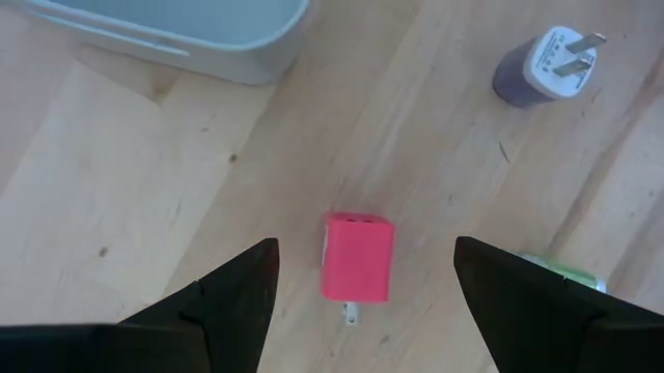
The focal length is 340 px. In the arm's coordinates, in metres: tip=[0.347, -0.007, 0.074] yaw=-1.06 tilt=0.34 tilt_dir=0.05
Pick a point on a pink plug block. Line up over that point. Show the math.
Pink plug block: pixel (358, 257)
Spot straight below the gripper: (340, 225)
Offset right in the image: about 0.009 m
Offset up in the image: about -0.015 m
Image right, in the arm's axes = (cos(yaw), sin(yaw)) = (cos(-1.06), sin(-1.06)) = (0.489, -0.872)
Image up, in the arm's axes = (-sin(yaw), cos(yaw)) = (0.872, 0.489)
Move = offset right * image right + offset up * image up = 0.009 * (0.489, -0.872) + (-0.015) * (0.872, 0.489) = (-0.009, -0.015) m
Goal = tip + move = (0.347, -0.007) + (-0.009, -0.015) = (0.338, -0.022) m
Length of the move = sqrt((-0.009)^2 + (-0.015)^2) = 0.017 m
Lined up already (within 0.02 m)? 0.017 < 0.02, so yes
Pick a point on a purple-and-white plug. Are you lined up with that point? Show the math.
Purple-and-white plug: pixel (545, 66)
Spot straight below the gripper: (340, 225)
Offset right in the image: about 0.098 m
Offset up in the image: about 0.075 m
Image right, in the arm's axes = (cos(yaw), sin(yaw)) = (cos(-1.06), sin(-1.06)) = (0.489, -0.872)
Image up, in the arm's axes = (-sin(yaw), cos(yaw)) = (0.872, 0.489)
Move = offset right * image right + offset up * image up = 0.098 * (0.489, -0.872) + 0.075 * (0.872, 0.489) = (0.113, -0.049) m
Goal = tip + move = (0.347, -0.007) + (0.113, -0.049) = (0.460, -0.056) m
Length of the move = sqrt(0.113^2 + (-0.049)^2) = 0.123 m
Lined up (within 0.02 m)? 0.123 >= 0.02, so no
